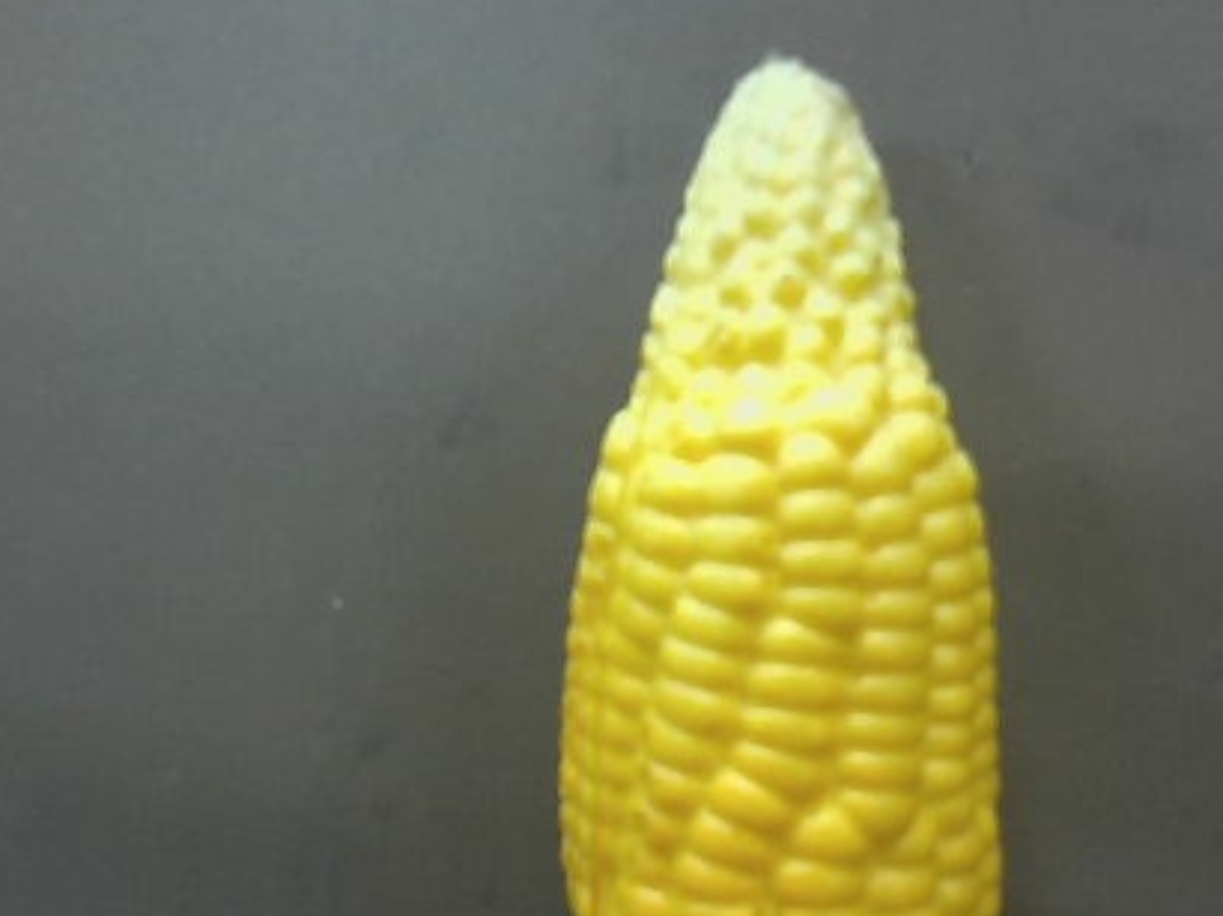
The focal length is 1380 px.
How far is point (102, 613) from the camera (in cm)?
18.6
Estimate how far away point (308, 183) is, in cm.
17.0
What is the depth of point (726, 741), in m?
0.123
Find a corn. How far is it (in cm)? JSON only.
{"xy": [783, 645], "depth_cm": 12.1}
